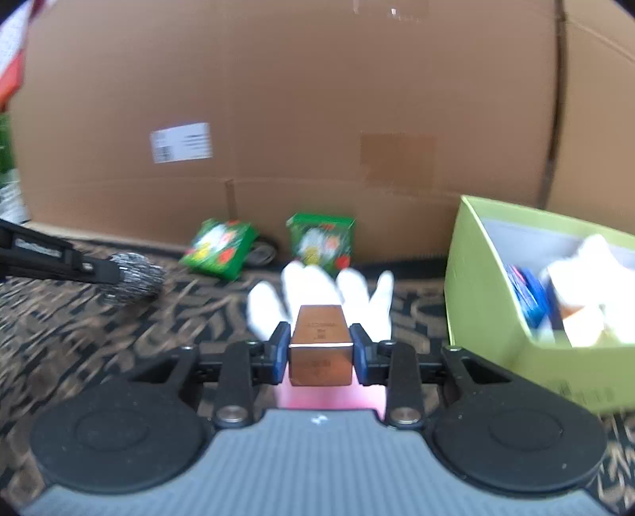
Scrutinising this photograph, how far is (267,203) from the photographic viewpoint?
11.90 inches

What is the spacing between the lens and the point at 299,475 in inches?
1.57

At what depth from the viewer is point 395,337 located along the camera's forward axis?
0.220 m

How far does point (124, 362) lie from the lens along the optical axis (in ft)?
0.598

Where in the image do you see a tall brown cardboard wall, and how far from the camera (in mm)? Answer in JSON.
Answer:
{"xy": [318, 99], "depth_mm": 241}

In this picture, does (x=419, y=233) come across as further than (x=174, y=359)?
Yes

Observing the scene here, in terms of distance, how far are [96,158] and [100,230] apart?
121 mm

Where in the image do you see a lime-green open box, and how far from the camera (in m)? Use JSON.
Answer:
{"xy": [488, 302], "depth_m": 0.148}

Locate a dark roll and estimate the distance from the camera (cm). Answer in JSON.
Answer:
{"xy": [262, 250], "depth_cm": 31.4}

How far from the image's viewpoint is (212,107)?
259 mm

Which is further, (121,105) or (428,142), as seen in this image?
(121,105)

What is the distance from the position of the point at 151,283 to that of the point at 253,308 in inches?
4.35

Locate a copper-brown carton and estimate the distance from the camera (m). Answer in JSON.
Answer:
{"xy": [320, 349], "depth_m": 0.110}

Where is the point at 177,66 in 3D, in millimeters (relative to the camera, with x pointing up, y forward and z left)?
(201, 238, 149)

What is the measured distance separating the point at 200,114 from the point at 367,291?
0.247 metres

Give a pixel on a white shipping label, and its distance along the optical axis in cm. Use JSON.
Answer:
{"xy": [181, 142], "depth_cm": 28.3}

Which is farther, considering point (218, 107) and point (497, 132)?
point (218, 107)

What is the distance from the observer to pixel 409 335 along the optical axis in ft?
0.731

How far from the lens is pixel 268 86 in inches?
9.48

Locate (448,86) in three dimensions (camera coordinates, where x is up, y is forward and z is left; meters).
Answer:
(0.151, 0.212, -0.115)

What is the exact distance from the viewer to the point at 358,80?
226mm

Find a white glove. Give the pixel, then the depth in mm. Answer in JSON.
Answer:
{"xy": [318, 286], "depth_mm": 259}

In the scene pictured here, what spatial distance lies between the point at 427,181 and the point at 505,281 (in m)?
0.156
